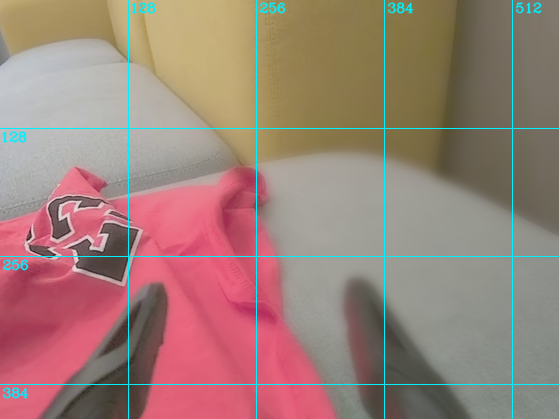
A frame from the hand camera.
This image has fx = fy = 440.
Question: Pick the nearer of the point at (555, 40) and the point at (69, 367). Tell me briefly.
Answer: The point at (69, 367), I think.

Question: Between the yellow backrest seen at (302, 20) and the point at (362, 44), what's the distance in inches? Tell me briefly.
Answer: Estimated: 3 inches.

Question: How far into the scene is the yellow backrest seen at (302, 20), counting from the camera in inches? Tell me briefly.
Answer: It's about 23 inches away.

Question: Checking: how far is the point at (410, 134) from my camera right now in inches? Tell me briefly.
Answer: The depth is 28 inches.

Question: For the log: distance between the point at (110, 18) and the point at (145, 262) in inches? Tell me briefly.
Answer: Estimated: 104 inches.

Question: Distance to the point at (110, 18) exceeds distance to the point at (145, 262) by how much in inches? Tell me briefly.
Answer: The point at (110, 18) sits 88 inches further back.

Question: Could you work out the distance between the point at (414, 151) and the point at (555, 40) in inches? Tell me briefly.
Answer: Best guess: 9 inches.

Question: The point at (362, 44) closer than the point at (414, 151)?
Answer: yes

